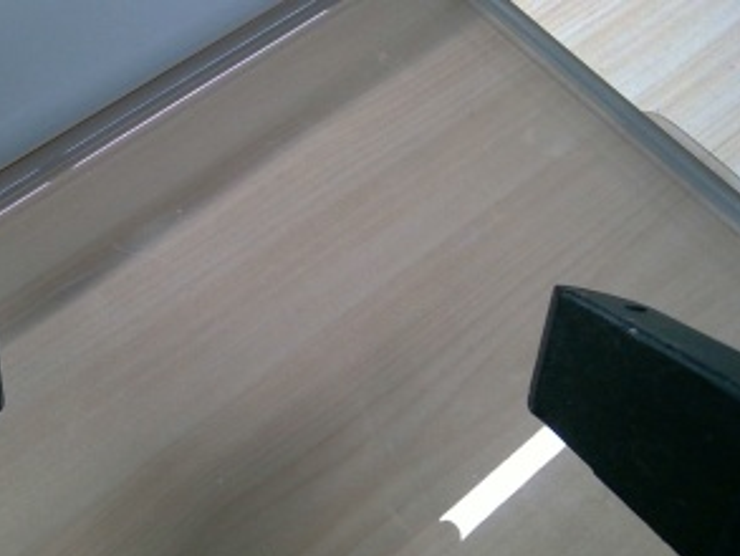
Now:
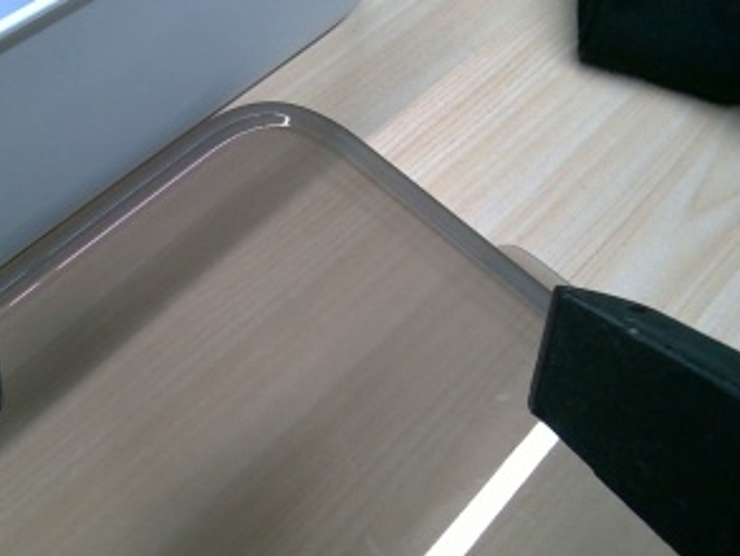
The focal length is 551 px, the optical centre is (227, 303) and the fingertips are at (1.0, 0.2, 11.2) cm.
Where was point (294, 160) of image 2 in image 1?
[429, 16]
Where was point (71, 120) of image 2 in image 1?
out of view
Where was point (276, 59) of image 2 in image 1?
out of view
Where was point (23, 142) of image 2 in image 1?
out of view
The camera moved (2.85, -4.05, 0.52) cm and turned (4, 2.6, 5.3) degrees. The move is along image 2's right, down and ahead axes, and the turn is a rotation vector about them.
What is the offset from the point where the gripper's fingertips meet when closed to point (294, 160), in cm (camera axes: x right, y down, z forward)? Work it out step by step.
Same point in image 1: (429, 16)
Lens distortion: small
Without the rotation = (429, 16) rotated by (-4, -2.6, -5.3) degrees = (371, 52)
Disparity in y = 52 − 160 = -108 px
Pixels from centre = 52 − 303 = -251 px
Depth = (focal length × move down − pixels from centre × move ahead) / disparity = (551 × (-4.05) − (-251) × 0.52) / (-108) = (-2231.55 − (-130.52)) / (-108) = -2101.03 / (-108) = 19.5 cm
Right of the camera = (x − centre x) × depth / focal length = (294 − 227) × 19.5 / 551 = 2.4 cm
Down from the camera = (y − centre y) × depth / focal length = (160 − 303) × 19.5 / 551 = -5.1 cm
From the fingertips = (right, down, depth) − fingertips = (2.4, -5.1, 19.5) − (1.0, 0.2, 11.2) = (1.4, -5.3, 8.3) cm
Would the fingertips close on that exact spot? no
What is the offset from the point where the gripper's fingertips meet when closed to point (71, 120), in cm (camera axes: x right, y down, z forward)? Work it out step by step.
Same point in image 1: out of view, so can't triangulate
Estimated depth ≈ 13.7 cm
Right of the camera = (x − centre x) × depth / focal length = (71 − 227) × 13.7 / 551 = -3.9 cm
Down from the camera = (y − centre y) × depth / focal length = (120 − 303) × 13.7 / 551 = -4.6 cm
From the fingertips = (right, down, depth) − fingertips = (-3.9, -4.6, 13.7) − (1.0, 0.2, 11.2) = (-4.9, -4.8, 2.5) cm
Would the fingertips close on that exact spot? no
